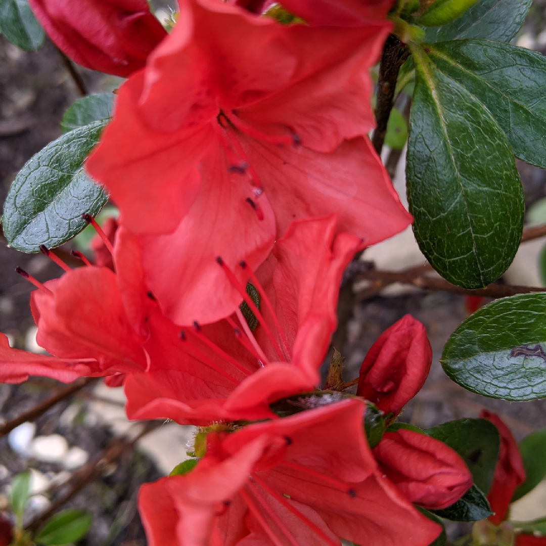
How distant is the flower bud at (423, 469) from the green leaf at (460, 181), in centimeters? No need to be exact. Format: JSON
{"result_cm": 4}
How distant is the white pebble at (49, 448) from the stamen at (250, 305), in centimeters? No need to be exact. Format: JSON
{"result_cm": 19}
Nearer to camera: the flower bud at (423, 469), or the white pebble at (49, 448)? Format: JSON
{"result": "flower bud"}
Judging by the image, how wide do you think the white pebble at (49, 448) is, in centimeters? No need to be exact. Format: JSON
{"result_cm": 1}
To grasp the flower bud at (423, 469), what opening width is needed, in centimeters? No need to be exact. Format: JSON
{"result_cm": 1}
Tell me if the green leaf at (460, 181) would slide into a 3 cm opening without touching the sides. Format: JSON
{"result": true}
